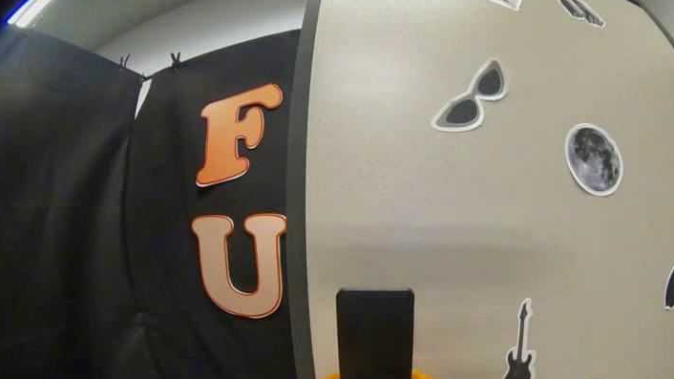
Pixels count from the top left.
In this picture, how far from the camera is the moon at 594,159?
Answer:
13.5 cm, roughly.
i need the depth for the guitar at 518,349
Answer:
12.8 cm from the camera.
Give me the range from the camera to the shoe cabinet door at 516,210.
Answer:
Maybe 14.3 cm.
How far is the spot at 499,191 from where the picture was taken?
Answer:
The camera is 14.7 cm from the spot at 499,191.
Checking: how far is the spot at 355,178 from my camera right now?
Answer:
I'd say 16.6 cm.
